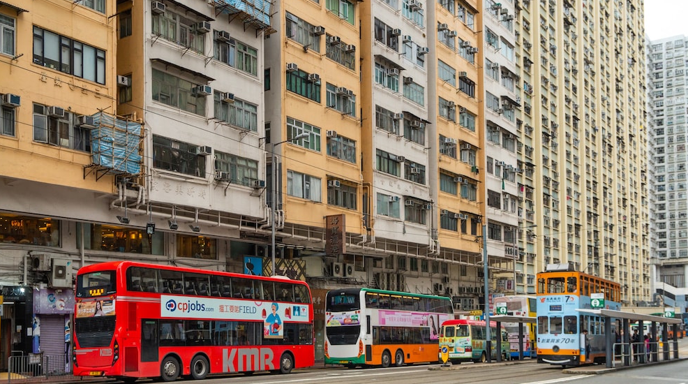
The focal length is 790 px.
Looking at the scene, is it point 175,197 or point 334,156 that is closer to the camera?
point 175,197

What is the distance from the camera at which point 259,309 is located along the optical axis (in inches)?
1202

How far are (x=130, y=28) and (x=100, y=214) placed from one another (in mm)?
7715

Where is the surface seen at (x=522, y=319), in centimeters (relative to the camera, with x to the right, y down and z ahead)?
(946, 673, 4175)

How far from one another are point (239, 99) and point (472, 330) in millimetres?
17816

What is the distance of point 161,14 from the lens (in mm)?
32381

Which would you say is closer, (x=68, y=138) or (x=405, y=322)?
(x=68, y=138)

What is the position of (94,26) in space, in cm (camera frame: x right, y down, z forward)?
(-927, -613, 2936)

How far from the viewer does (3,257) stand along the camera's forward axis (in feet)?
91.0

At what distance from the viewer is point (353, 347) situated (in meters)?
36.2

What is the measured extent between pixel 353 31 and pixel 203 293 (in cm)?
2246

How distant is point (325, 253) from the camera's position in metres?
40.7

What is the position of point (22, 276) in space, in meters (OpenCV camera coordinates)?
(-11.50, 3.03, 28.25)

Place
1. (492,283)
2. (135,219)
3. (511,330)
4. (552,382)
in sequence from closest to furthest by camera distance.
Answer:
(552,382) < (135,219) < (511,330) < (492,283)

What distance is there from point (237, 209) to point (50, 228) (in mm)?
8221

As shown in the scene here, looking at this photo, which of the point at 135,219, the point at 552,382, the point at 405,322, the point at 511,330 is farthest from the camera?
the point at 511,330

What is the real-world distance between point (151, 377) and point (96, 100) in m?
10.2

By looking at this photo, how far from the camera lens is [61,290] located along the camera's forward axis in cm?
2996

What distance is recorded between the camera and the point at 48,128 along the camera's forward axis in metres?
27.2

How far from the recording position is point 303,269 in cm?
4120

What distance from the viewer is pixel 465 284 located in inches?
2360

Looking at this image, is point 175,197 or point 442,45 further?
point 442,45

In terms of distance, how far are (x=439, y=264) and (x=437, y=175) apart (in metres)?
7.19
